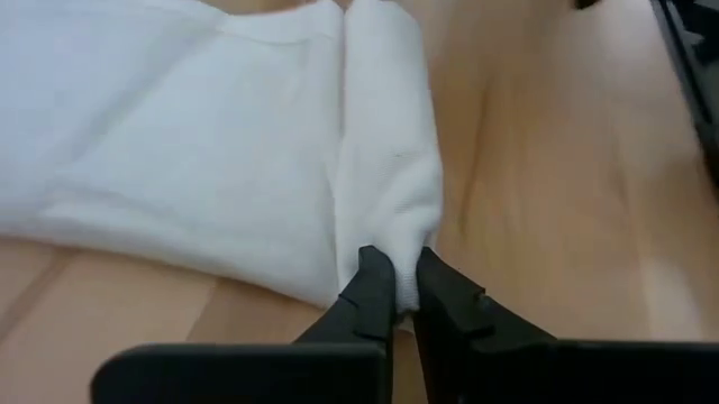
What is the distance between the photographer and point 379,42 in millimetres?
143

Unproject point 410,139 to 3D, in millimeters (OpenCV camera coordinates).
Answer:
(16, -22, 121)

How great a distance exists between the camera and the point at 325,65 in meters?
0.16

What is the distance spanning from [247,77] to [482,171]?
104mm

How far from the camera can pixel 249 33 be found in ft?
0.54

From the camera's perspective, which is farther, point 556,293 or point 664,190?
point 664,190

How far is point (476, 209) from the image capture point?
0.13 m

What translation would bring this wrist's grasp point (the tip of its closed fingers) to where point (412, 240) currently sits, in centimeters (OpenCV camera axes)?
(0.4, -1.0, -0.8)

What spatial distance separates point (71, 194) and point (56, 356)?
5.0 cm

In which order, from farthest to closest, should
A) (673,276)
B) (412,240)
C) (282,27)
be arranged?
(282,27) → (673,276) → (412,240)

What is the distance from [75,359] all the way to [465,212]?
0.405 ft

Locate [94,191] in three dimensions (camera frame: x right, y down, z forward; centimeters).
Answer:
(-8.6, -0.5, 11.6)

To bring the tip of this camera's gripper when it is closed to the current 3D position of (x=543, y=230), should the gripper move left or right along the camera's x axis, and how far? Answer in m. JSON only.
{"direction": "right", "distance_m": 0.056}

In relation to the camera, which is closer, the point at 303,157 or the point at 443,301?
the point at 443,301

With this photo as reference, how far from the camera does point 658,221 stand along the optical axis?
0.14 metres

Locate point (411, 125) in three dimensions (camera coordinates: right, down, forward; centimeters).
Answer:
(1.7, -2.8, 12.3)

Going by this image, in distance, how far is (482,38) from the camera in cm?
19.5

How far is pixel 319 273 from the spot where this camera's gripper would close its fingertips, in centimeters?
2.4

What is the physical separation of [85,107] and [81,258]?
0.06 m

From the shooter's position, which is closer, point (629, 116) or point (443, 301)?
point (443, 301)

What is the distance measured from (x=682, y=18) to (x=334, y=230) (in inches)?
11.24

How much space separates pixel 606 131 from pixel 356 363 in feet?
0.60

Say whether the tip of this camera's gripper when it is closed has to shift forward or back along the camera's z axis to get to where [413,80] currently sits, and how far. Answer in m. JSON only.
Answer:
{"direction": "forward", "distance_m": 0.027}

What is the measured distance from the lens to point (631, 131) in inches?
6.75

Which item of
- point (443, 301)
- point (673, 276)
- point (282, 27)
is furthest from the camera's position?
point (282, 27)

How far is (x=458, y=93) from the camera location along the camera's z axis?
167 mm

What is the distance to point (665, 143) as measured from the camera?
0.560 feet
